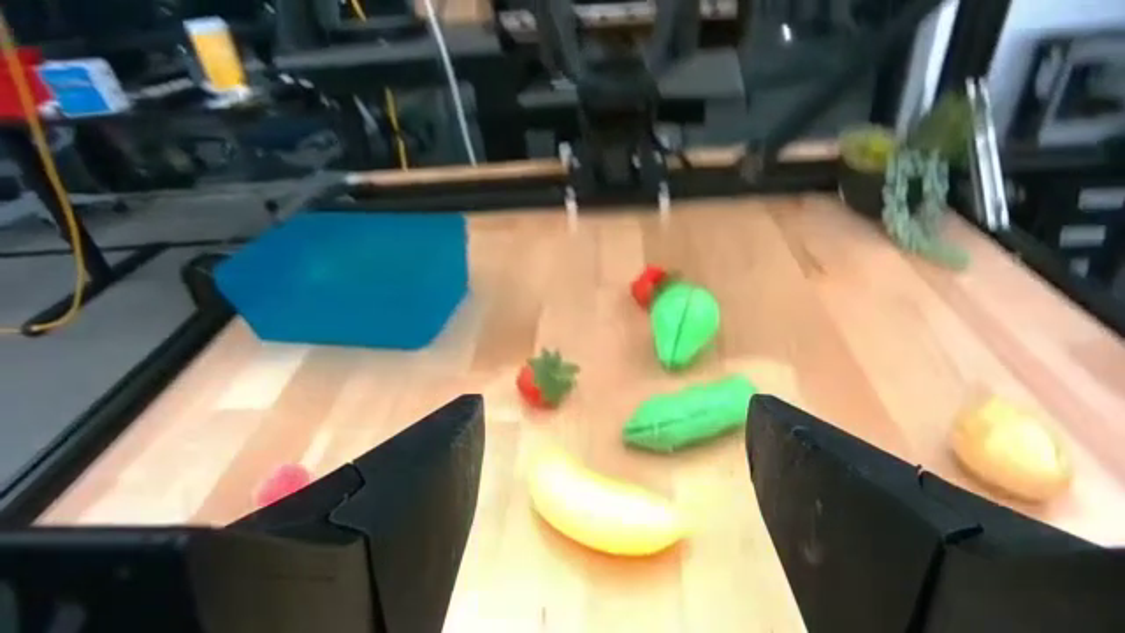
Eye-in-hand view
<question>In pixel coordinates with the origin at the top-left and y increasing downward, which has the smaller y value: the banana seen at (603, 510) or the small red toy strawberry seen at (545, 380)?</question>
<answer>the small red toy strawberry</answer>
<question>Reading the photo as a north-up map, which of the small red toy strawberry seen at (545, 380) or the banana would you reach first when walking in from its southern edge?</question>
<answer>the banana</answer>
